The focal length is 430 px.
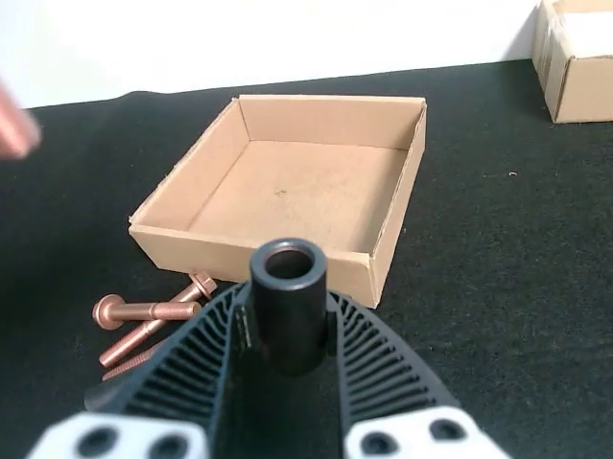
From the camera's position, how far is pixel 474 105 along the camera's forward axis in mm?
361

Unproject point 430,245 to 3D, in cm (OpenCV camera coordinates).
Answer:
(7.7, 1.0, 26.6)

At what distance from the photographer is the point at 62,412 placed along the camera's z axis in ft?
0.763

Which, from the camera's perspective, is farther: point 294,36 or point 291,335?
point 294,36

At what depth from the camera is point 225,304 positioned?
0.120 meters

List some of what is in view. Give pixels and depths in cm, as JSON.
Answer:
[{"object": "black sleeve", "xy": [288, 307], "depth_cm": 11.0}, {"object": "cardboard box", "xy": [296, 192], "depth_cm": 32.5}]

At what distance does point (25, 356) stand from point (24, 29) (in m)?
0.380

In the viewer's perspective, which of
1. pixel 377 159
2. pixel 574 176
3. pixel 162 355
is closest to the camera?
pixel 162 355

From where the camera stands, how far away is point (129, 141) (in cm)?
43.1

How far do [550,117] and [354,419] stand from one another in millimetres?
330

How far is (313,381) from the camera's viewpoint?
21.9 cm

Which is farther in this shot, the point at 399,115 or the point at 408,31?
the point at 408,31

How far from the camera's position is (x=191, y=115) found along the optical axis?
0.446 m

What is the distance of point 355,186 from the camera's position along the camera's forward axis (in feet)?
1.039

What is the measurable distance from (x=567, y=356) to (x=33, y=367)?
0.948ft

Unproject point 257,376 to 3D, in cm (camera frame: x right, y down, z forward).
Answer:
(-2.5, 7.7, 22.6)

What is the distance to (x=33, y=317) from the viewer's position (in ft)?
0.937

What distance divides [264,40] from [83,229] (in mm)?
244
